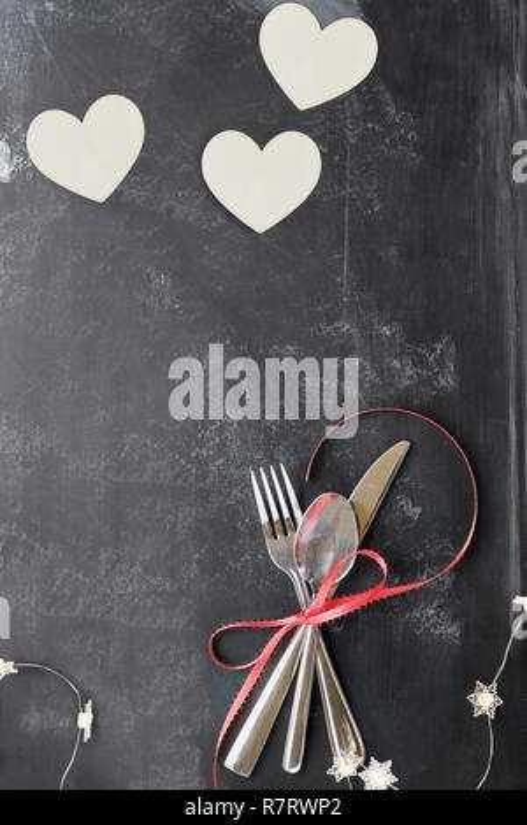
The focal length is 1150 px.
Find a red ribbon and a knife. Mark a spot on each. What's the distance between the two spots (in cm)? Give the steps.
Red ribbon: pixel (325, 590), depth ~ 67.1 cm
Knife: pixel (292, 655), depth ~ 68.1 cm
Gap in the image plane ~ 4.5 cm
Depth gap = 68.1 - 67.1 = 1.0 cm
Distance = sqrt(gap in the image plane**2 + depth gap**2) = sqrt(4.5**2 + 1.0**2) = 4.6 cm
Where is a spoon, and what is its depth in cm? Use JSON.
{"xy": [315, 567], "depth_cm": 68.0}
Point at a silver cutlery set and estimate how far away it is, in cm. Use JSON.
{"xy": [306, 574], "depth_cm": 68.1}
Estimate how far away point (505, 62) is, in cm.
72.4
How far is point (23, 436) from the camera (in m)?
0.704
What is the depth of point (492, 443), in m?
0.709
